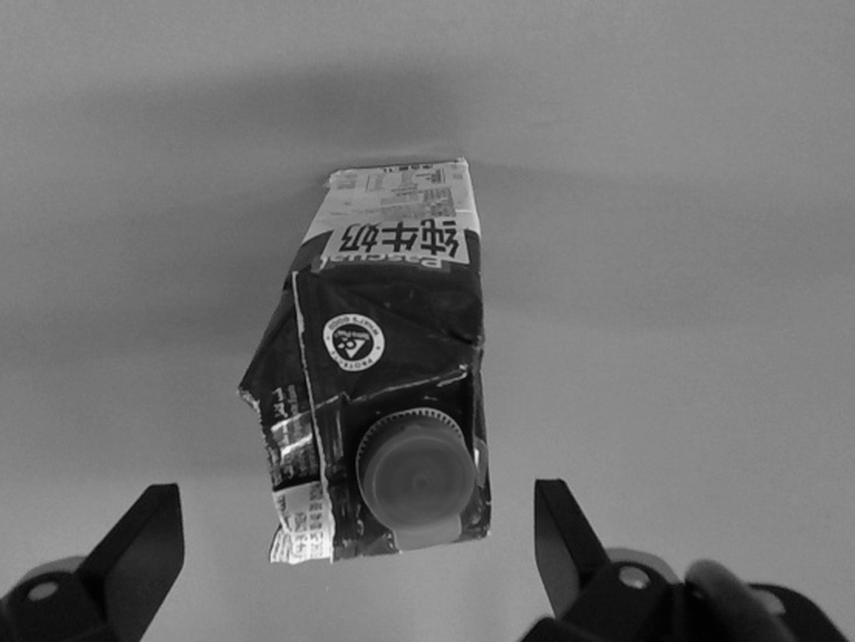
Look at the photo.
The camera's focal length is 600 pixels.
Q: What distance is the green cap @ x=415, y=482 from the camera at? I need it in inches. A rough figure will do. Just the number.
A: 6
